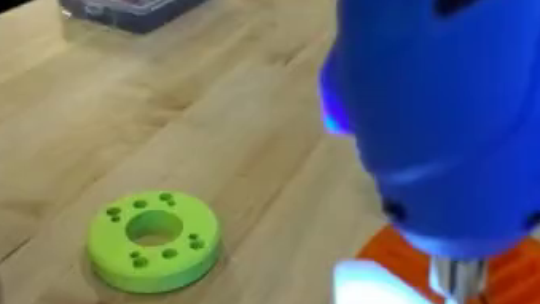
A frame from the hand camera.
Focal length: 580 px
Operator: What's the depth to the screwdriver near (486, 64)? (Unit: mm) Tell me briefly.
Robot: Roughly 84 mm from the viewpoint.
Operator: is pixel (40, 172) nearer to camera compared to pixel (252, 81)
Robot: yes
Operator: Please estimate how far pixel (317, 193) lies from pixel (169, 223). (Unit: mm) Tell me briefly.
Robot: About 125 mm, straight-line.
